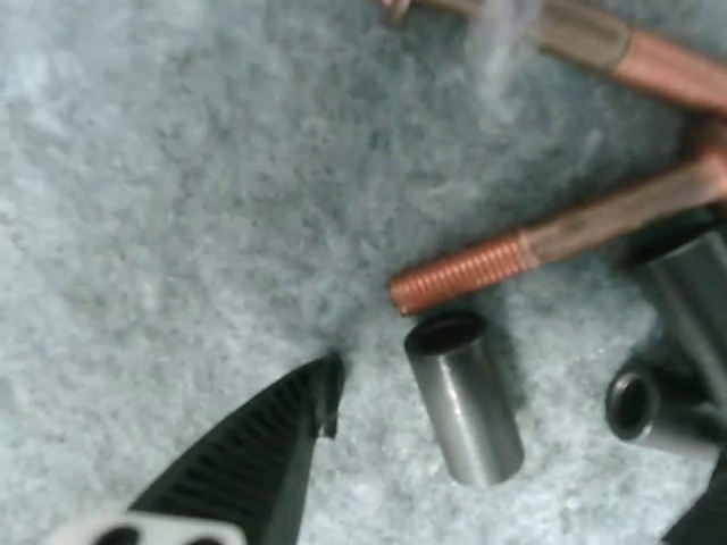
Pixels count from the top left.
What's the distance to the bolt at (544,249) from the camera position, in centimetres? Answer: 10.5 centimetres
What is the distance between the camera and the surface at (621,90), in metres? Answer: 0.101 metres
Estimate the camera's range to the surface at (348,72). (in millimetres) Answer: 101 millimetres
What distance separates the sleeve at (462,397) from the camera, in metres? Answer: 0.111 metres
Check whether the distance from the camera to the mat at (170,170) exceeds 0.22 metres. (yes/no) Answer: No
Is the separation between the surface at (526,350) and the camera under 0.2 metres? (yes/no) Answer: Yes
